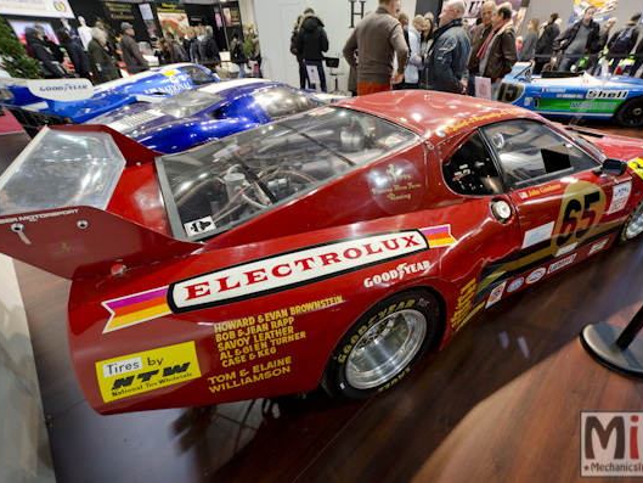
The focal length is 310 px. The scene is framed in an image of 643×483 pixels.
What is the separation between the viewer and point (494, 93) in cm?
449

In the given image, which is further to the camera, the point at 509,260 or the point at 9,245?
the point at 509,260

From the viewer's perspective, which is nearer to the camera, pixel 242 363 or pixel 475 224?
pixel 242 363

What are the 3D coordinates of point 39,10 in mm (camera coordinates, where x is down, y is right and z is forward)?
(-5709, -6950, 7846)

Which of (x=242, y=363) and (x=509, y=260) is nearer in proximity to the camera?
(x=242, y=363)

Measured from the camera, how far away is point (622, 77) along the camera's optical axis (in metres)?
4.90

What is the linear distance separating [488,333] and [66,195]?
2084 mm

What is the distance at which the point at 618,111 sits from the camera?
4.82m

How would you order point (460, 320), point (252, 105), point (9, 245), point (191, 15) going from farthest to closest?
point (191, 15)
point (252, 105)
point (460, 320)
point (9, 245)

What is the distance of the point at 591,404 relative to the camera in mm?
1427

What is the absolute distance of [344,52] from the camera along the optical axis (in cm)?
437

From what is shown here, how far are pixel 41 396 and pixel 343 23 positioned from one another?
309 inches

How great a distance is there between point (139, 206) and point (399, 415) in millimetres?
1493

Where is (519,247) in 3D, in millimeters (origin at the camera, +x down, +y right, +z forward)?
(31, 1020, 1543)

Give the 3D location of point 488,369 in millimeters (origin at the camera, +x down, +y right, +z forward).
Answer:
(677, 886, 1598)

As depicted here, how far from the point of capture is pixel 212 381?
104 cm

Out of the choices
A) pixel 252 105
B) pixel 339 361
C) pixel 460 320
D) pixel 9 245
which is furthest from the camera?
pixel 252 105

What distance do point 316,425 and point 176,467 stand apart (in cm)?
58

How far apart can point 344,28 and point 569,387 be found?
763 cm

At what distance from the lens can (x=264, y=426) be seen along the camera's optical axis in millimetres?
1396

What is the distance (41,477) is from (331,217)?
56.2 inches

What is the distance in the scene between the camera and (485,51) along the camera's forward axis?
4175 millimetres

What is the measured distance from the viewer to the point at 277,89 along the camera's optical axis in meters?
3.64
